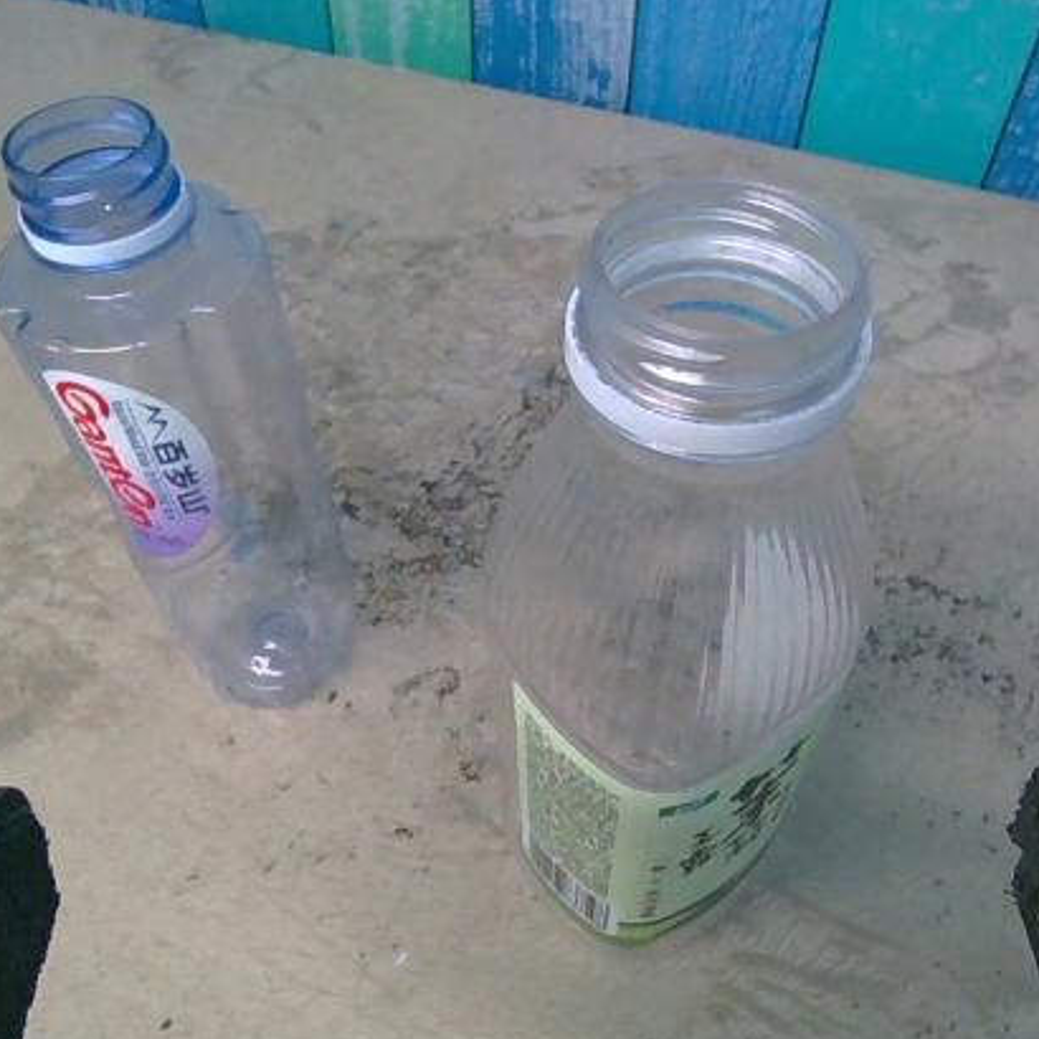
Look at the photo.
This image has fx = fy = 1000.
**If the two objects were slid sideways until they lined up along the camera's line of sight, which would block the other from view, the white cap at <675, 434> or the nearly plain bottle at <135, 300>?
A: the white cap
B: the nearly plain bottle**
A

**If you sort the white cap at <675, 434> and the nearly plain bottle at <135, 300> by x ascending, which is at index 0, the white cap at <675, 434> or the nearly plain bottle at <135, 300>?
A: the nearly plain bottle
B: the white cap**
A

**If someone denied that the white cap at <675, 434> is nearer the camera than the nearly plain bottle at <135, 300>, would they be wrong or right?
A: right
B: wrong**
B

